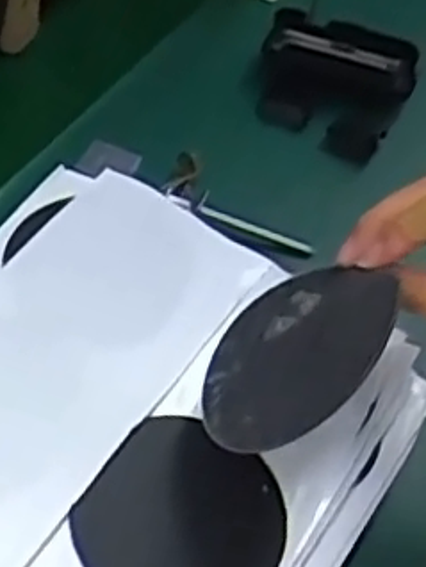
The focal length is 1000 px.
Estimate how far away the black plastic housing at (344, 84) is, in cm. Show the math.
Edges: (264, 40), (408, 98)
True size ≈ 11.2 cm
Size in the image = √((408 - 264)² + (98 - 40)²) = 155 px
Depth = focal length · true size / size in the image = 1000 · 11.2 / 155 = 72.3 cm
